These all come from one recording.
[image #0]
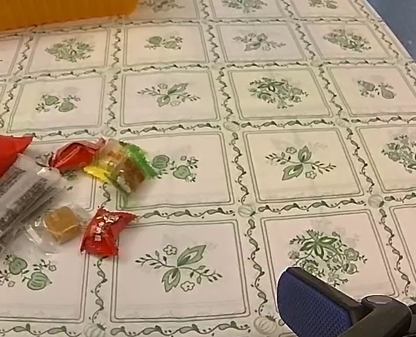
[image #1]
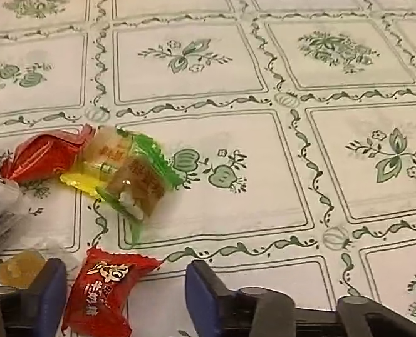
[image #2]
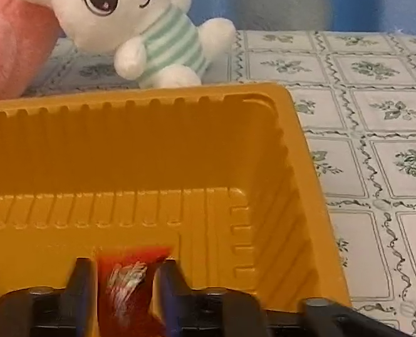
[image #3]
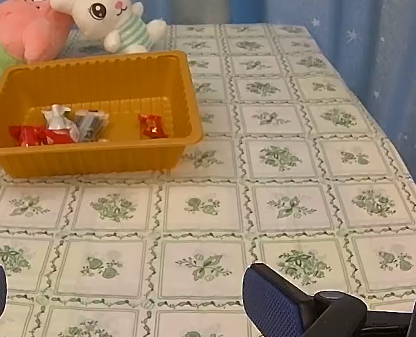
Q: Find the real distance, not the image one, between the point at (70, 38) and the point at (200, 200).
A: Roughly 52.5 centimetres.
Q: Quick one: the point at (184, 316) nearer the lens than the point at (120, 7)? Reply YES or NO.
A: YES.
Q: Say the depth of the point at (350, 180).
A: Roughly 55.8 centimetres.
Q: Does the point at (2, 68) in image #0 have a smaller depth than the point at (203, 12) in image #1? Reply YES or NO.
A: NO.
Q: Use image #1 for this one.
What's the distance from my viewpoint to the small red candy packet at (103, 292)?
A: Roughly 15.7 centimetres.
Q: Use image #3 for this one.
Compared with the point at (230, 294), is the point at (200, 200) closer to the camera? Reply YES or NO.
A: NO.
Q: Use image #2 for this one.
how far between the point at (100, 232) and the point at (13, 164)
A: Roughly 8.0 centimetres.
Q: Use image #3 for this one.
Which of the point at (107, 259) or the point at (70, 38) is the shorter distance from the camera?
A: The point at (107, 259).
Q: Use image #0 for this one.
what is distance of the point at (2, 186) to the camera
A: Roughly 30.8 centimetres.
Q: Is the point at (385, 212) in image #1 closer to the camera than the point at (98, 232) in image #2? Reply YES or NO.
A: YES.
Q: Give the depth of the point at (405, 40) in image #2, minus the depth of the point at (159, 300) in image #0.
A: 26.5 centimetres.
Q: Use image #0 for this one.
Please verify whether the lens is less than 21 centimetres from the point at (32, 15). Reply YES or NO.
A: NO.
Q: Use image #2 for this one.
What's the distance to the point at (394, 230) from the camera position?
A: Roughly 28.7 centimetres.
